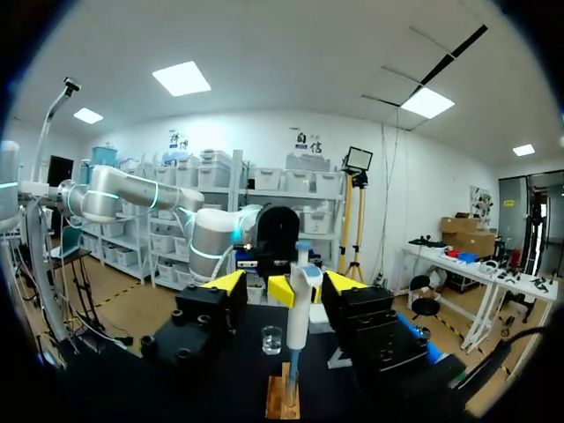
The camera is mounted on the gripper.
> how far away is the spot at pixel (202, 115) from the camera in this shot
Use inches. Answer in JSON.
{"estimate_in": 97.4}
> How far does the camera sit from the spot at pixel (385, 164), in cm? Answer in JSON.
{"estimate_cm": 246.1}
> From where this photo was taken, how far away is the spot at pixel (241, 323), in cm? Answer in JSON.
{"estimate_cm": 60.5}
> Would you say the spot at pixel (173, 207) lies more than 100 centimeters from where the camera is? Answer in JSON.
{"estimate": false}
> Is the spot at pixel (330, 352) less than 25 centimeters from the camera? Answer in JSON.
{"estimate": false}
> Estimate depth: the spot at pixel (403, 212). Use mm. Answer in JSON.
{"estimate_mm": 2452}
